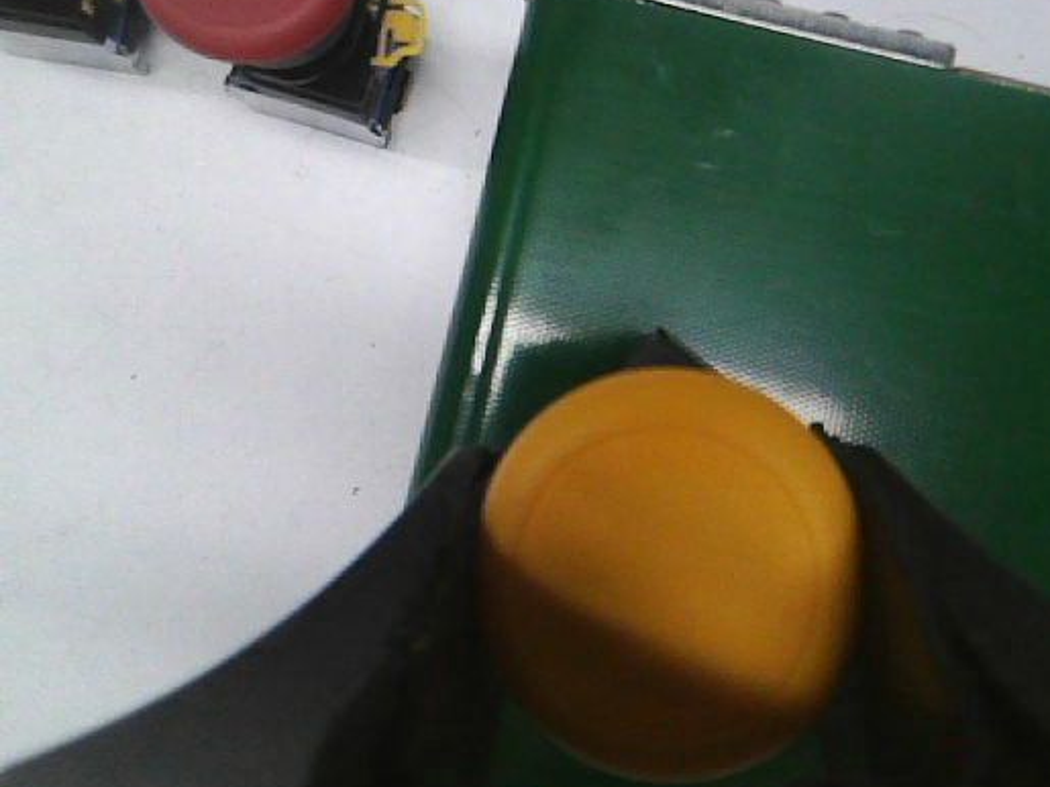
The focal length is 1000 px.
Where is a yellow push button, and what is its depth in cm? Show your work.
Location: (667, 567)
Opposite edges: (484, 574), (857, 574)
Apparent size = 857 − 484 = 373 px
Physical size ≈ 3.8 cm
Distance from the camera = focal length × physical size / apparent size = 1000 × 3.8 / 373 = 10.2 cm
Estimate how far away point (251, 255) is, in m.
0.241
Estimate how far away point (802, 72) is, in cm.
18.3
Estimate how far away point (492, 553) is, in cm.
10.2
